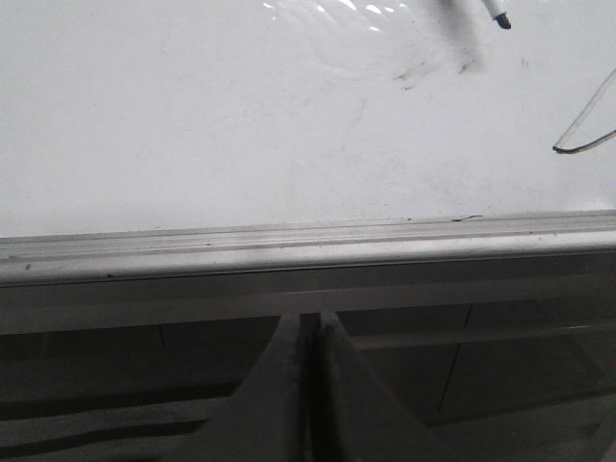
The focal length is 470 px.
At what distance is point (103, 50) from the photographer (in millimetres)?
213

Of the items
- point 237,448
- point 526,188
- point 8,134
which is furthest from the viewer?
point 526,188

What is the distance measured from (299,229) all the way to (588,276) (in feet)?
0.488

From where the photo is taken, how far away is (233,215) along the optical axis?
0.218 meters

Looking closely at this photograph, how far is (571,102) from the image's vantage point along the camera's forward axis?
0.240m

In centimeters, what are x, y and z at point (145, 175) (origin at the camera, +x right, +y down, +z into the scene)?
(-7.3, -1.6, 21.4)

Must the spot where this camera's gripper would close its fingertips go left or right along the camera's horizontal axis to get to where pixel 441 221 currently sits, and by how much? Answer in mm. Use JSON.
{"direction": "right", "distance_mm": 64}

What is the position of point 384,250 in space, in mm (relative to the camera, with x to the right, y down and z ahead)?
(36, 18, 224)

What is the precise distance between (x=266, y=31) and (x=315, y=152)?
6.1cm

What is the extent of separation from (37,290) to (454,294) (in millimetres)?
189

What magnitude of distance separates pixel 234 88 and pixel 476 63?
11.9 centimetres

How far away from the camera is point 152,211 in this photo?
0.701ft

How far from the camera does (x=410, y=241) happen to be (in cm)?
22.7

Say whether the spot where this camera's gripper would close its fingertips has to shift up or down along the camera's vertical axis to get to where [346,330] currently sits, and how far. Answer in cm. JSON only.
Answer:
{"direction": "down", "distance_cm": 2.9}

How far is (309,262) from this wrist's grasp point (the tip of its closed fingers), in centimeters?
10.3

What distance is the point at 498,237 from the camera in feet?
0.756

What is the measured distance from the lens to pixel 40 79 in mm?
210

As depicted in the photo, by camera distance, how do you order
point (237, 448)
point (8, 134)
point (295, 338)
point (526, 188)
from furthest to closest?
point (526, 188) > point (8, 134) > point (295, 338) > point (237, 448)

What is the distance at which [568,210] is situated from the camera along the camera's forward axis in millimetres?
237

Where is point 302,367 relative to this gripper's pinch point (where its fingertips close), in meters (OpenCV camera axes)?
(-0.001, -0.004, -0.028)

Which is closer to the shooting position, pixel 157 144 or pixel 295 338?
pixel 295 338

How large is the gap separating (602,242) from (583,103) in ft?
0.229

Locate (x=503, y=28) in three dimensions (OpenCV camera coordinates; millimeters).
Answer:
(97, -91, 238)

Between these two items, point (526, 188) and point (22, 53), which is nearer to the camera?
point (22, 53)

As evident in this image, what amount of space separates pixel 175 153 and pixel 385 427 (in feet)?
0.569

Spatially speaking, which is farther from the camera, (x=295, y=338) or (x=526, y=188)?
(x=526, y=188)

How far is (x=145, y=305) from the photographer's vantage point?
213 mm
